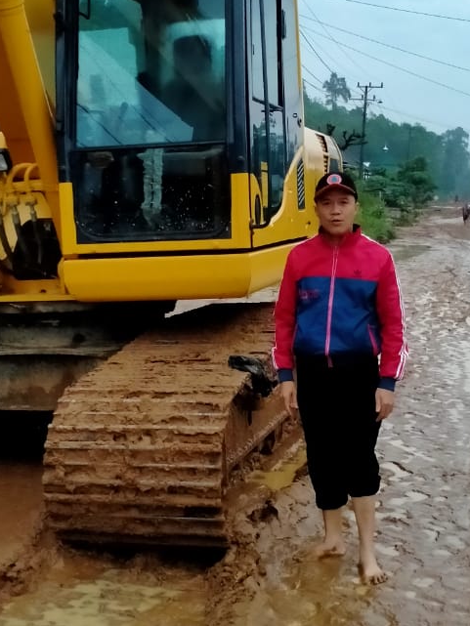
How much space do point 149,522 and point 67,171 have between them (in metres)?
1.83

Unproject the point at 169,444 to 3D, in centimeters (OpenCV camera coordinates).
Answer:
(-27, 54, 440)

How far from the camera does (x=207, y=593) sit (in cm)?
428

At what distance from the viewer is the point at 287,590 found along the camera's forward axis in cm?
419

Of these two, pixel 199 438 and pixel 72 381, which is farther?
pixel 72 381

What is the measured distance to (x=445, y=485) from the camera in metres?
5.60

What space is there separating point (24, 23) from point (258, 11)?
116cm

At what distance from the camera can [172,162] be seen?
5217mm

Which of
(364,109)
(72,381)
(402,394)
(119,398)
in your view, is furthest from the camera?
(364,109)

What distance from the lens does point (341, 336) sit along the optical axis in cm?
429

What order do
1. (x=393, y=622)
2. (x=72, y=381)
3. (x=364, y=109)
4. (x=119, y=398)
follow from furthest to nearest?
(x=364, y=109) → (x=72, y=381) → (x=119, y=398) → (x=393, y=622)

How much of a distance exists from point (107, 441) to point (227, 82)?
6.03ft

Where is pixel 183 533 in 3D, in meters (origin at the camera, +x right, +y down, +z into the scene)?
(-0.21, 0.91, 4.44)

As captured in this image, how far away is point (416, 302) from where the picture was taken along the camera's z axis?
1440 centimetres

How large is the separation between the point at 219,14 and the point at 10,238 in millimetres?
1563

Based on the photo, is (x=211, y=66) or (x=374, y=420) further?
(x=211, y=66)

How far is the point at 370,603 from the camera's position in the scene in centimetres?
405

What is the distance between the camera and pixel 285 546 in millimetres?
4682

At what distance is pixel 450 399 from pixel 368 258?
3.81 metres

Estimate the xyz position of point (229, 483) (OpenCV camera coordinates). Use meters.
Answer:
(-0.03, 0.74, 4.70)

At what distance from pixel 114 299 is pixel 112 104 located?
37.6 inches

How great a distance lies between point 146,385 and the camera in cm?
476

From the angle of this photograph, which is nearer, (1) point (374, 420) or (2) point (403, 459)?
(1) point (374, 420)
